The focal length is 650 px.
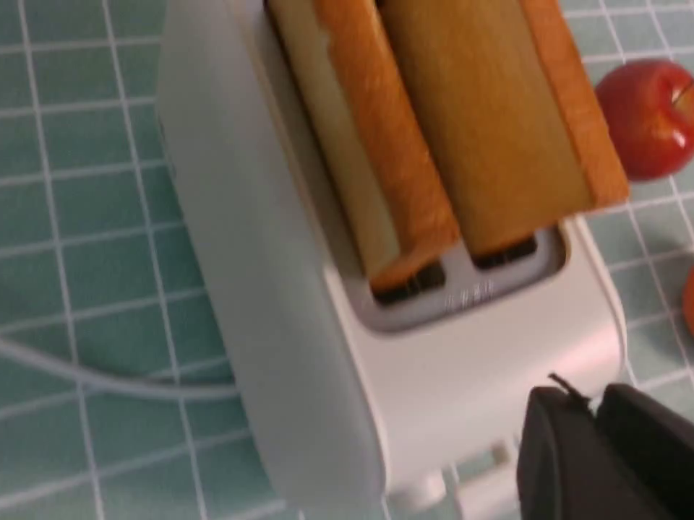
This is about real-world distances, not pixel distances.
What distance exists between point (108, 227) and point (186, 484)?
141 millimetres

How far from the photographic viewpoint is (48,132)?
1.168ft

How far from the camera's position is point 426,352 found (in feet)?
0.745

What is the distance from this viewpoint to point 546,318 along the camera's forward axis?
0.251 metres

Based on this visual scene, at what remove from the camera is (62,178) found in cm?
35.1

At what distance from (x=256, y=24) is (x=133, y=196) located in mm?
160

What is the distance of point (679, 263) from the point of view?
483 mm

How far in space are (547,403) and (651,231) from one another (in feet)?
1.395

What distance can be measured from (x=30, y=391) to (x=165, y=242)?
101 mm

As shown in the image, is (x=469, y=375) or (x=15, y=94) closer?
(x=469, y=375)

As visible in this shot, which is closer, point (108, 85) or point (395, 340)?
point (395, 340)

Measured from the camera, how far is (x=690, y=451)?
0.094 m

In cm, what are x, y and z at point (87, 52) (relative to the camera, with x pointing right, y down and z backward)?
(-15.0, -12.0, -37.7)

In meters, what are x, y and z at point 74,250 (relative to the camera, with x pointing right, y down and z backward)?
(-0.143, -0.005, -0.340)

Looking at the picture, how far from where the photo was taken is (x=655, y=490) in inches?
3.65

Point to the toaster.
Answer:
(298,325)

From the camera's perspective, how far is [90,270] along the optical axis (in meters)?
0.339

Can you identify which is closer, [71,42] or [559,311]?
[559,311]
